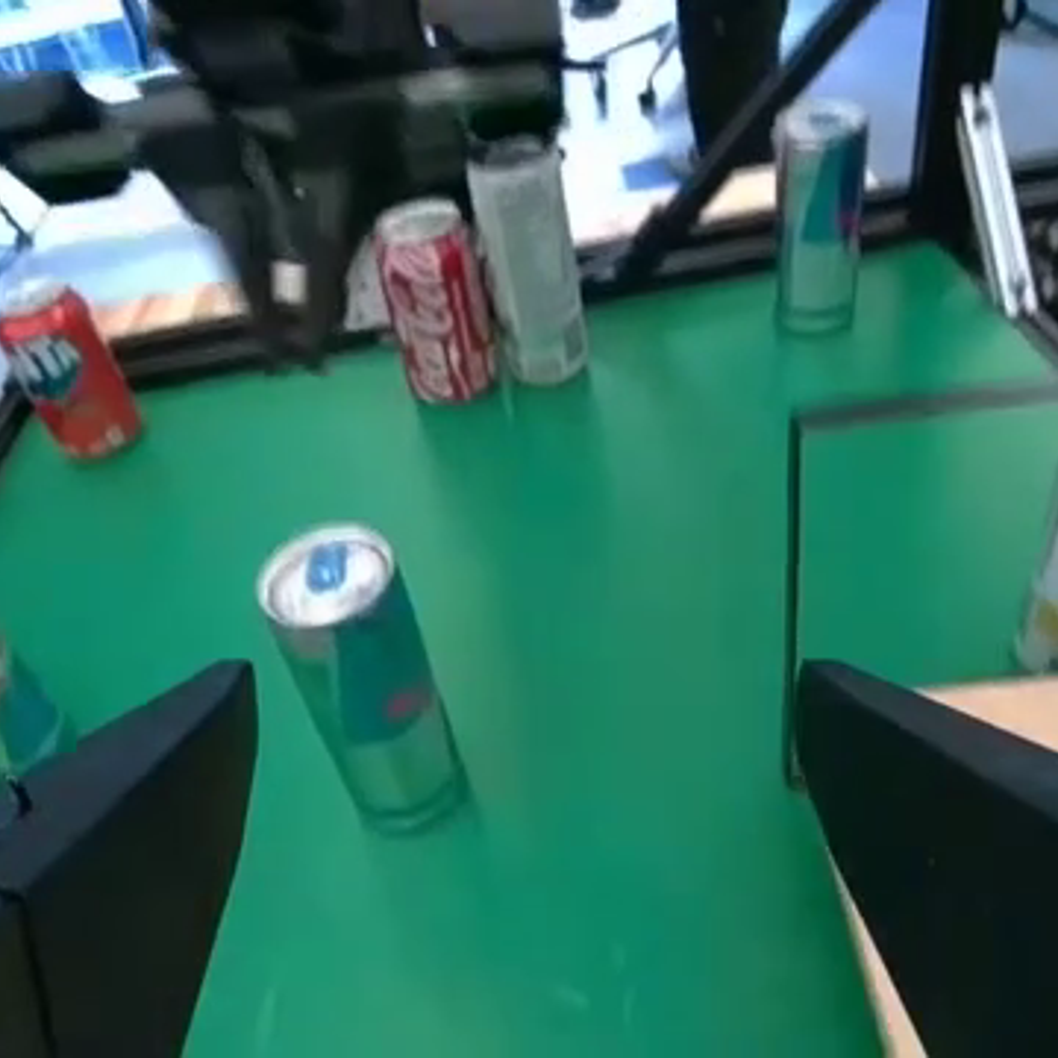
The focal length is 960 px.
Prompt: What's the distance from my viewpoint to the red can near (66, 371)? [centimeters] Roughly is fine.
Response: 66 cm

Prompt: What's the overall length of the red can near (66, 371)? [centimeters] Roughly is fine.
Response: 13 cm

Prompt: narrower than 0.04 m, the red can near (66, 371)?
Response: nope

